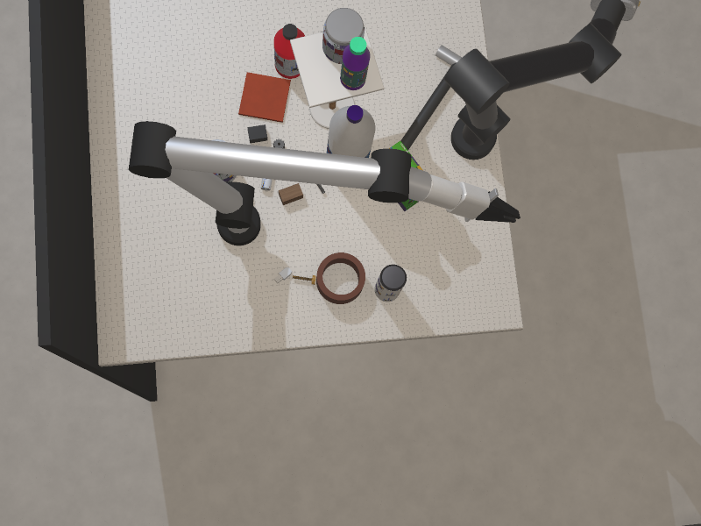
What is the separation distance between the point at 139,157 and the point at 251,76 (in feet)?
1.986

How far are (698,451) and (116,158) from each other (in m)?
1.897

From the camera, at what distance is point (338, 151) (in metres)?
1.880

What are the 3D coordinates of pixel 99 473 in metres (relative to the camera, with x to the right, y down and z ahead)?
(-0.712, 0.598, 2.763)

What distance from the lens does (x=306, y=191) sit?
2.066 metres

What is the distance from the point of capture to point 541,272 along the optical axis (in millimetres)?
2963

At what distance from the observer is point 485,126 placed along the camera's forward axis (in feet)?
6.311

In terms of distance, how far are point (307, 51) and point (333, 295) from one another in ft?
1.597

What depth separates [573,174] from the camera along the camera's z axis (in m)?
3.035

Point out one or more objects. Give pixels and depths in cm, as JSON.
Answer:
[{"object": "jar", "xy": [341, 32], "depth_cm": 179.4}]

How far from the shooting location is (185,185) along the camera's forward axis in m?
1.690

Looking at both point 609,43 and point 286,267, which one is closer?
point 609,43

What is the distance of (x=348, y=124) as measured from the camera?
180.2 centimetres

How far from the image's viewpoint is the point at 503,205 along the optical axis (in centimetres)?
177.1

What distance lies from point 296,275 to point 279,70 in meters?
0.446

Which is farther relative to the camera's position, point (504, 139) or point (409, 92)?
point (504, 139)

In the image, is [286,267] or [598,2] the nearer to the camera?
[598,2]

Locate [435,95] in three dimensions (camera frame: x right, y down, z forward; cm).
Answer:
(18.4, -36.0, 210.1)
